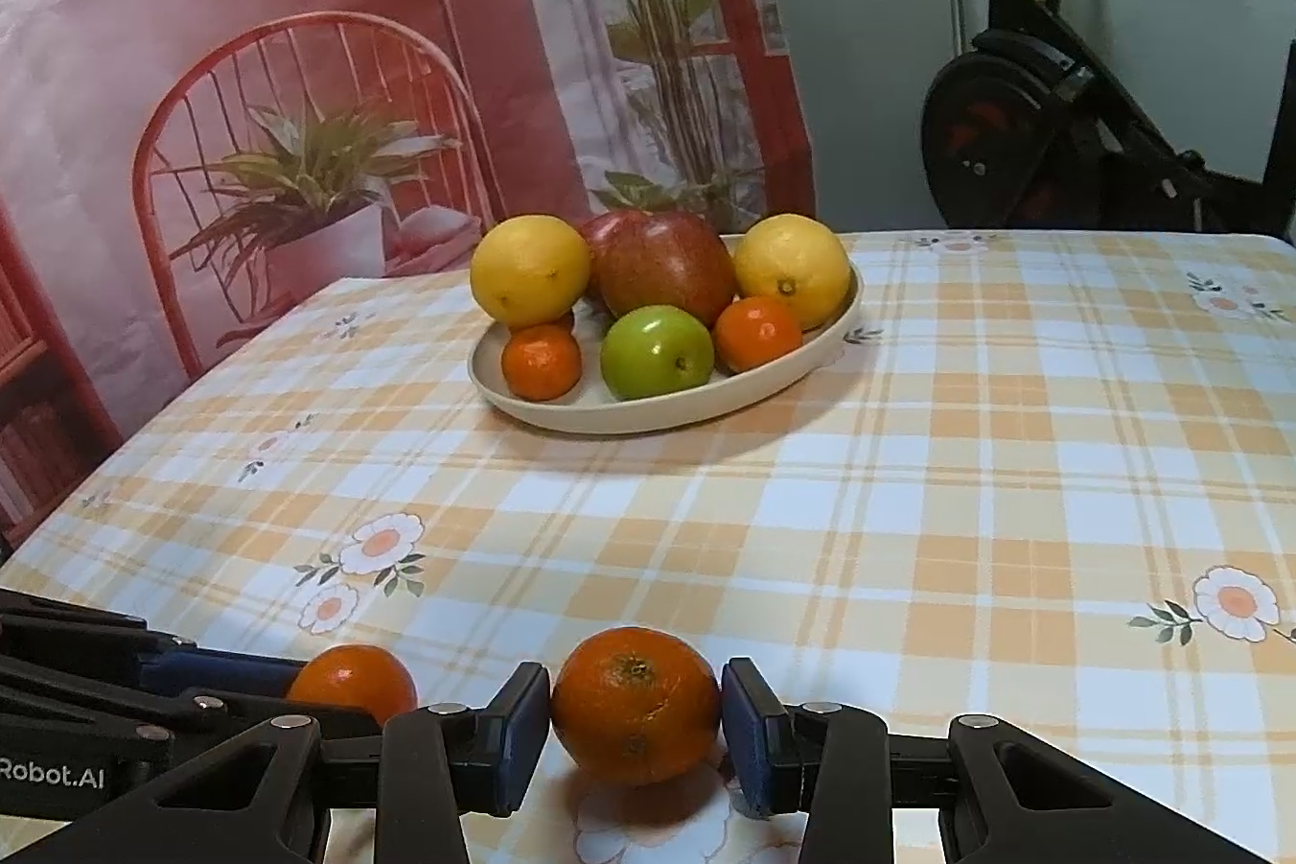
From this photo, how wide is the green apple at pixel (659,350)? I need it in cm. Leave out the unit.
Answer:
4.7
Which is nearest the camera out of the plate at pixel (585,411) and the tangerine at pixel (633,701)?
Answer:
tangerine
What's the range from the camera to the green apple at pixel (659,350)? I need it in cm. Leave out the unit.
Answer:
27.6
